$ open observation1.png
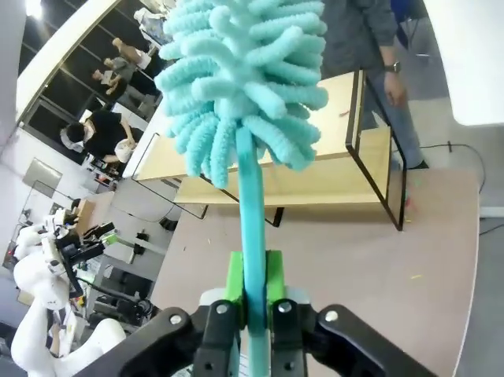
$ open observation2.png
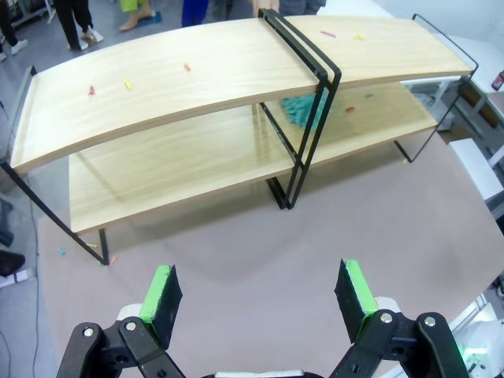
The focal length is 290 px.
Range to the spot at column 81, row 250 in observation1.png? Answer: 0.651 m
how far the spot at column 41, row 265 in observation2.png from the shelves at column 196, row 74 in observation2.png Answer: 0.554 m
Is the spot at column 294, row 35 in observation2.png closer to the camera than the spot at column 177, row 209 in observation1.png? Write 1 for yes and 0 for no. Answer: 1
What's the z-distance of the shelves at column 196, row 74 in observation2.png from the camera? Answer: 0.335 m
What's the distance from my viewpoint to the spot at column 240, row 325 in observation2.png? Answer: 0.503 m
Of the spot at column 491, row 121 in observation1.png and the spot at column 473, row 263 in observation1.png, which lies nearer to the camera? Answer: The spot at column 473, row 263 in observation1.png
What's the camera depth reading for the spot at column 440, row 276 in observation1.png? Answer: 0.521 m
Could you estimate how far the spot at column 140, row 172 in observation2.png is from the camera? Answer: 0.473 m
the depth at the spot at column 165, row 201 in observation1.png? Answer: 3.389 m
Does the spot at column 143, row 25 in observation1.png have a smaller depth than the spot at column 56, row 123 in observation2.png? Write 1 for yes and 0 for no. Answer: 0
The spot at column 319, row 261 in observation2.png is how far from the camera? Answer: 0.576 m
